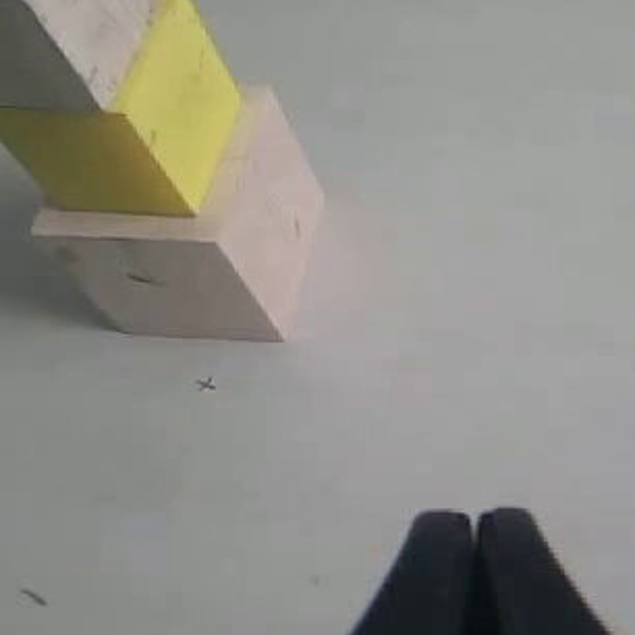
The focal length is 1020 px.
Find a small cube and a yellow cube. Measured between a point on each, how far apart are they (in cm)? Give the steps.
Small cube: at (212, 274), depth ~ 40.4 cm
Yellow cube: at (140, 156), depth ~ 35.8 cm
Gap across the image ~ 4.2 cm
Depth gap = 40.4 - 35.8 = 4.6 cm
Total distance = sqrt(gap across the image**2 + depth gap**2) = sqrt(4.2**2 + 4.6**2) = 6.2 cm
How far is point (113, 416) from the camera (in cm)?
44.9
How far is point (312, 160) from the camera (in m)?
0.502
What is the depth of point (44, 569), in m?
0.417
